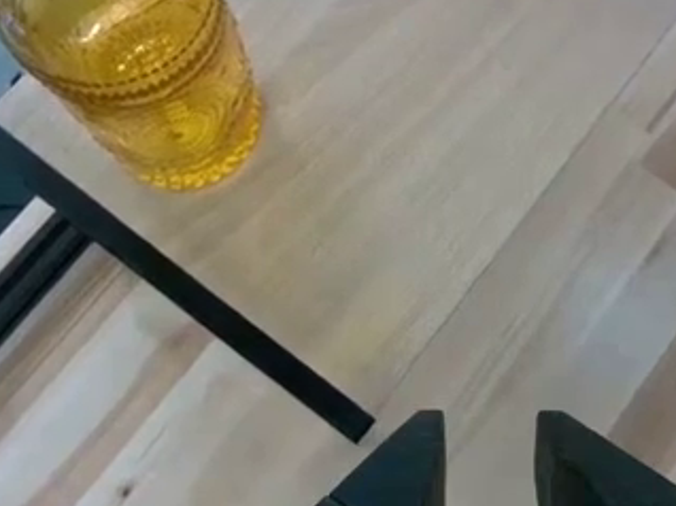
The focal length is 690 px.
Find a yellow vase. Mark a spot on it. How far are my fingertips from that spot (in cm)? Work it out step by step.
Where the fingertips would meet: pixel (499, 443), depth ~ 11.0 cm
Yellow vase: pixel (107, 9), depth ~ 18.2 cm
Forward = object depth - fingertip depth = 18.2 - 11.0 = 7.2 cm
Right of the fingertips ~ -9.8 cm
Down from the fingertips ~ -10.3 cm
Distance = sqrt(forward**2 + right**2 + down**2) = sqrt(7.2**2 + (-9.8)**2 + (-10.3)**2) = 15.9 cm
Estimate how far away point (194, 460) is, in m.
0.400
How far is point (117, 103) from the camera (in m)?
0.204
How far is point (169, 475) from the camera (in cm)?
39.7
